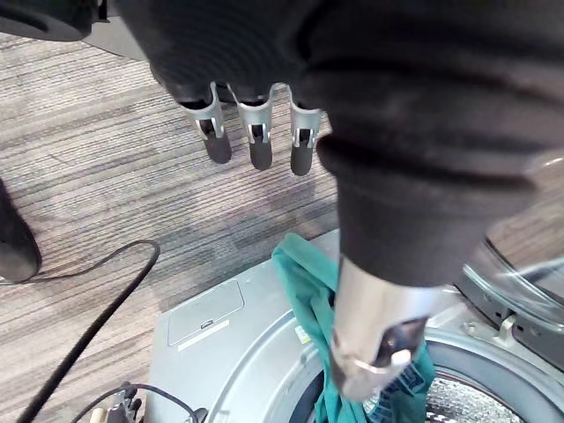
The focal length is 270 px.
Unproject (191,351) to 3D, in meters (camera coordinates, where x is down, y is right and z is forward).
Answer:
(0.206, -0.152, 0.413)

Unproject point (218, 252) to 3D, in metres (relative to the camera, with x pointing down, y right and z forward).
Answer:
(0.069, -0.146, 0.540)

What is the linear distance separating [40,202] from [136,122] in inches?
7.67

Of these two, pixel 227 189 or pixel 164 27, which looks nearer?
pixel 164 27

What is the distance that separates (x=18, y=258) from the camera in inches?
16.61

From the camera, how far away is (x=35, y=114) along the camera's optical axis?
0.381 meters

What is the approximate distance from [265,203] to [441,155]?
0.504 metres

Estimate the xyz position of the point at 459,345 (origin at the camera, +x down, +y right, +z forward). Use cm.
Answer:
(15.6, 20.7, 32.5)

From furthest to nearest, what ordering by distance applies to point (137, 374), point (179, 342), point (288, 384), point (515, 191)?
point (137, 374)
point (179, 342)
point (288, 384)
point (515, 191)

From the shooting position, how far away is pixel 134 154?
0.436 m

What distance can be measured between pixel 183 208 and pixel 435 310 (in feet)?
1.439

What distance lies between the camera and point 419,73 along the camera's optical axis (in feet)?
0.137

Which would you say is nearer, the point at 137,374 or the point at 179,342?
the point at 179,342

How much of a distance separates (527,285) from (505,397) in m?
0.124

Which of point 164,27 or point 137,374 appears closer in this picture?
point 164,27

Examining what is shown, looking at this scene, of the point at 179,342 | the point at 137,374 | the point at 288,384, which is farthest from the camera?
the point at 137,374

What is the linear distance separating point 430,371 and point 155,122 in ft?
1.720

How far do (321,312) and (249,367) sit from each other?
0.123 metres

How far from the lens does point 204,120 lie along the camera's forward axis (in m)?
0.136

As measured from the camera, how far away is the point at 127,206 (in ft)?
1.498

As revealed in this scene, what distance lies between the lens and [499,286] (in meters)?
0.276

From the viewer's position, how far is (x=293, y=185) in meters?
0.552

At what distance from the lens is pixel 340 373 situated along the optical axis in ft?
0.275
